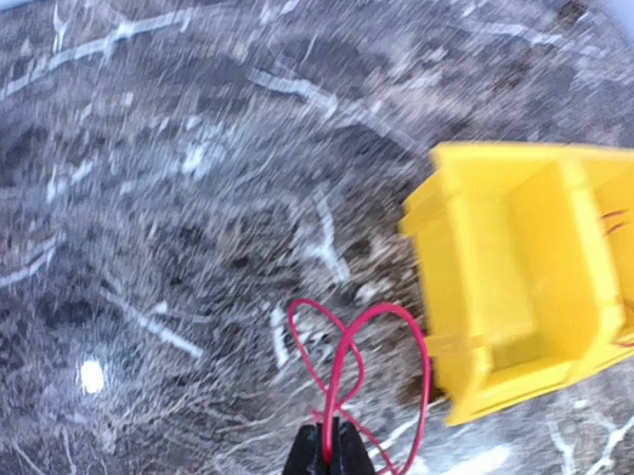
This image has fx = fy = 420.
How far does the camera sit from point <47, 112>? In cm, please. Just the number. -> 29.2
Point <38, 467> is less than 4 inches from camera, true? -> nope
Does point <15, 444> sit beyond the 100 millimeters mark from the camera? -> yep
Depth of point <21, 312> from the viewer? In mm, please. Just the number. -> 244
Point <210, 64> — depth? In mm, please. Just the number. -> 332
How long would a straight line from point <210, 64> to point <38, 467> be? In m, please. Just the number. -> 0.346
